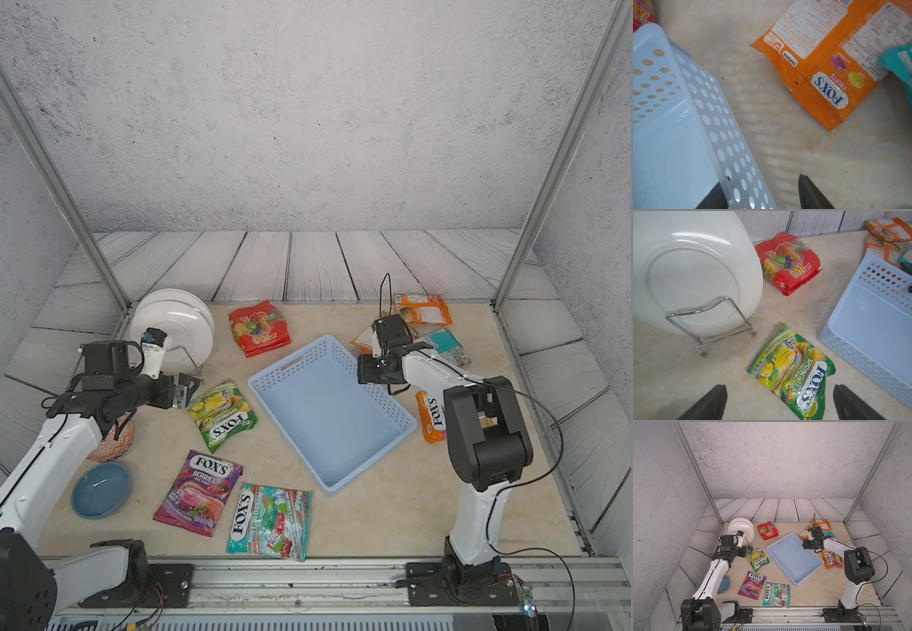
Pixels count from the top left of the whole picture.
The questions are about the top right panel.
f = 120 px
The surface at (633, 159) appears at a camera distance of 17 cm.
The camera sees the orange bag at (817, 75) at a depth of 14 cm.
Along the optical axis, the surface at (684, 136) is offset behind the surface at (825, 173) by 3 cm.
